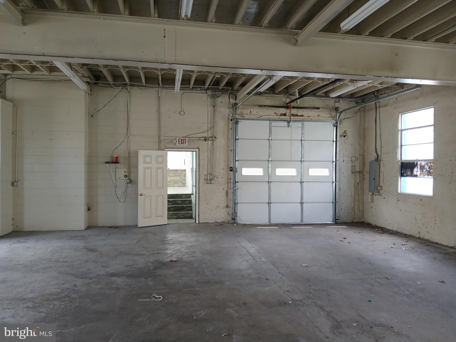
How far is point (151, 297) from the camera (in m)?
4.188
